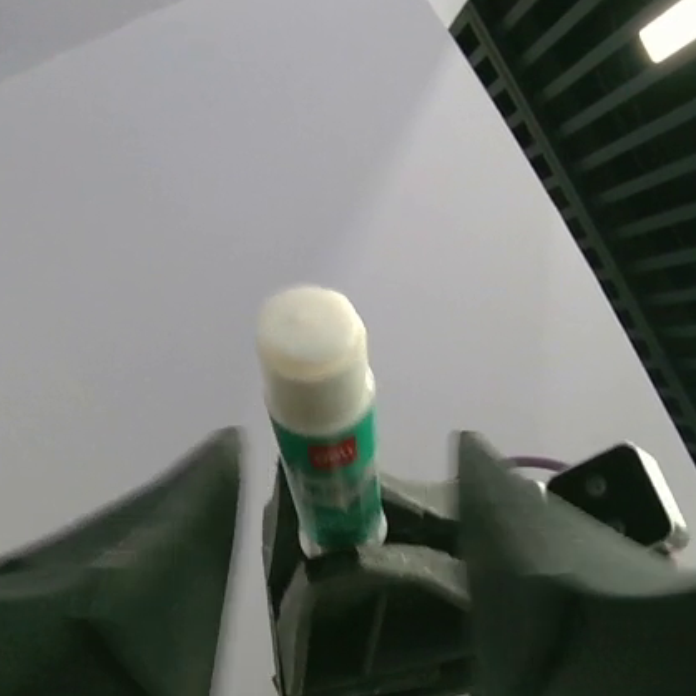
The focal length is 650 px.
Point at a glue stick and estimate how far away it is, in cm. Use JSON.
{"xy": [313, 333], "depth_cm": 10.1}
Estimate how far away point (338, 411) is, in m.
0.106
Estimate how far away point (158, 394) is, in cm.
75.1
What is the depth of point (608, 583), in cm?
6.5
